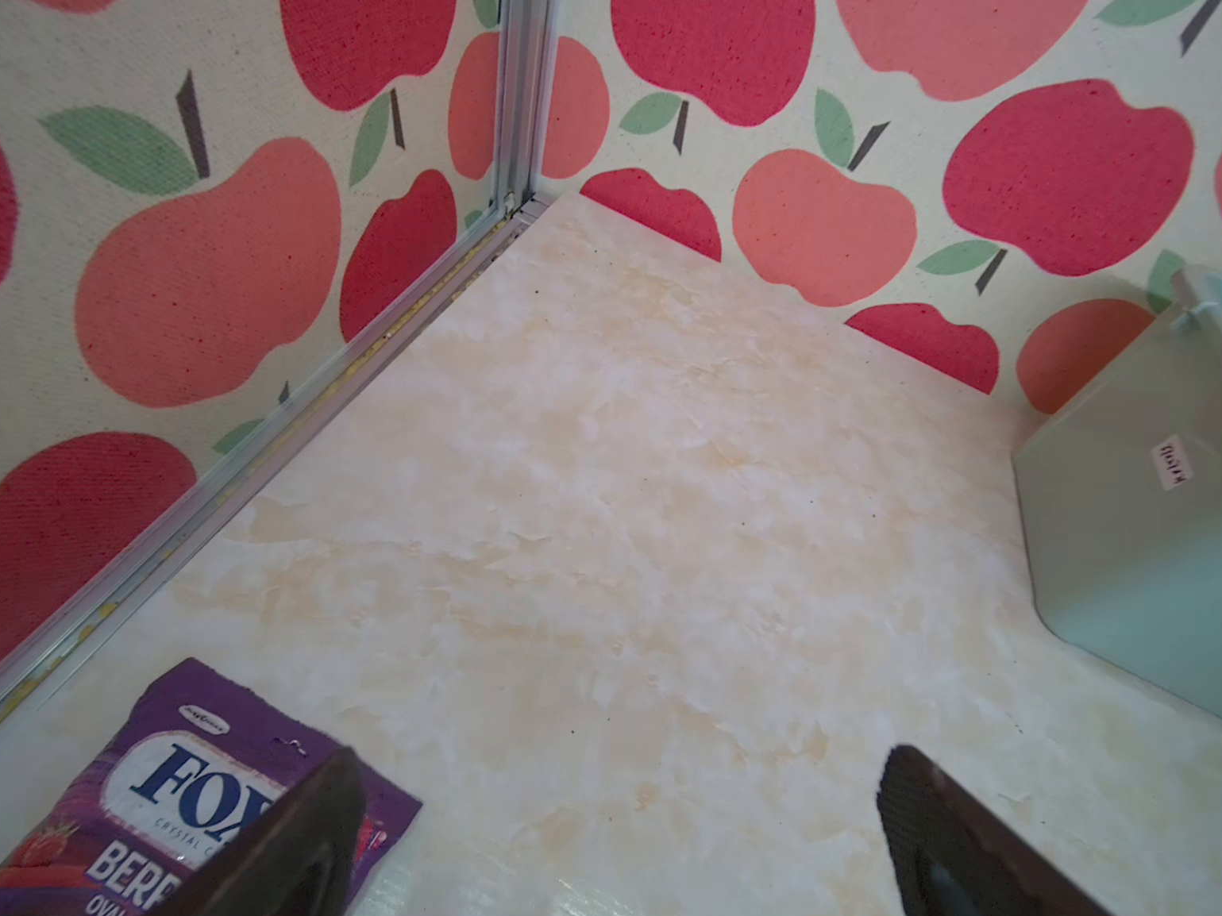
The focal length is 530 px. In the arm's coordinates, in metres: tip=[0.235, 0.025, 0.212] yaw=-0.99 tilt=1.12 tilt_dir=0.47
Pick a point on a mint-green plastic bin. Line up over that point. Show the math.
Mint-green plastic bin: pixel (1210, 478)
Going straight down, the gripper lands at: (523, 853)
Gap right in the image ≈ 0.393 m
Gap up in the image ≈ 0.174 m
Image right, in the arm's axes = (cos(yaw), sin(yaw)) = (cos(-0.99), sin(-0.99)) = (0.549, -0.836)
Image up, in the arm's axes = (-sin(yaw), cos(yaw)) = (0.836, 0.549)
Move = gap right × image right + gap up × image up = 0.393 × (0.549, -0.836) + 0.174 × (0.836, 0.549) = (0.361, -0.233) m
Goal = tip + move = (0.235, 0.025) + (0.361, -0.233) = (0.596, -0.208) m
Length of the move = √(0.361² + (-0.233)²) = 0.430 m
Lined up to begin with (within 0.02 m)? 0.430 ≥ 0.02, so no
